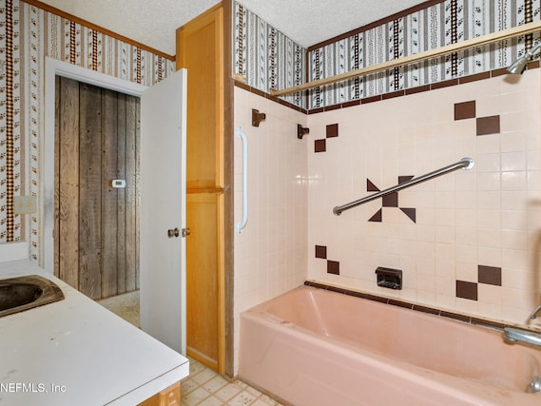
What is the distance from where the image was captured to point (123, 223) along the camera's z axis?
296 centimetres

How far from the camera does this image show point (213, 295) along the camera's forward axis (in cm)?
182

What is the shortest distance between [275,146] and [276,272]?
2.93 feet

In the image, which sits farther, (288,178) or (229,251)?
(288,178)

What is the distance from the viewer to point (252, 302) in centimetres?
185

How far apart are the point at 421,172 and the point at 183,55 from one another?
6.01ft

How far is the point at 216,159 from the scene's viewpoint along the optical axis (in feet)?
5.80

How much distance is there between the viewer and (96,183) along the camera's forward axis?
276 cm

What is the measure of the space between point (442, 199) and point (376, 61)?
1.05 meters

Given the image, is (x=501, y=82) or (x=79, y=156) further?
(x=79, y=156)

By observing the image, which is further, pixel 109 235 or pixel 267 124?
pixel 109 235

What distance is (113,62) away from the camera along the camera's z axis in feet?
6.88

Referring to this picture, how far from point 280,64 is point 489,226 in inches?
66.8

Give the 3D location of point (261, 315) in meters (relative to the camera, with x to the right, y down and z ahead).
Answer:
(-0.05, 0.68, 1.72)

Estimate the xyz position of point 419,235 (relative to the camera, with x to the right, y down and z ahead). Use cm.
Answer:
(95, 21, 181)

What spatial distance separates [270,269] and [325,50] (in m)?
1.74

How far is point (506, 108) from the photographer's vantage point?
60.4 inches

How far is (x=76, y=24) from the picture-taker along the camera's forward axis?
189 centimetres

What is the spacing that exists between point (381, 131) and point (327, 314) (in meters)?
1.34

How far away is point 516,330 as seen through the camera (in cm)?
130

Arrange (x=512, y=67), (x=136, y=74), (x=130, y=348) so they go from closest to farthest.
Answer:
(x=130, y=348), (x=512, y=67), (x=136, y=74)

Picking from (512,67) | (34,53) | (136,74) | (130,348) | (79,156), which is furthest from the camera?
(79,156)

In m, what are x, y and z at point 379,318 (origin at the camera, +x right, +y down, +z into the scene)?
(0.70, 0.74, 1.83)
